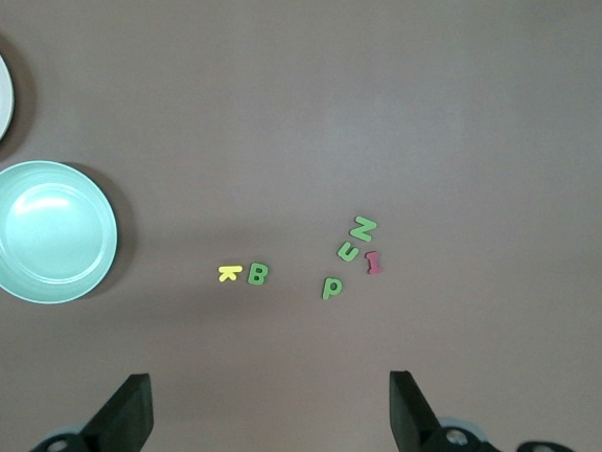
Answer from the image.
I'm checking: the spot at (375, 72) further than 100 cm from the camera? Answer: no
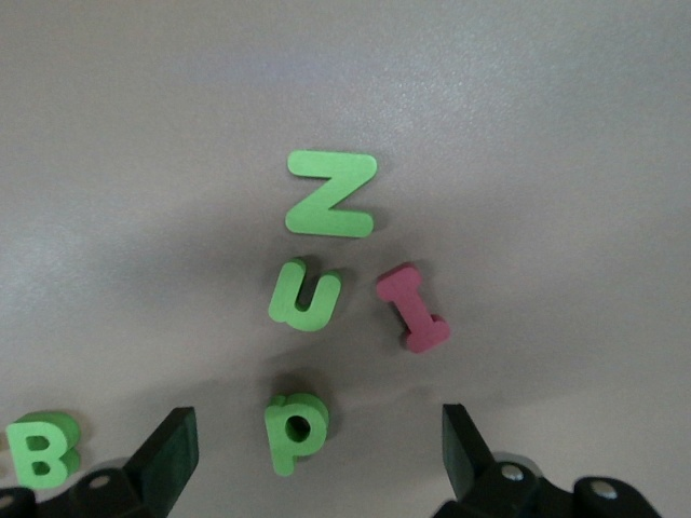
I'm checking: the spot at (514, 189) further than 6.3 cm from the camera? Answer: yes
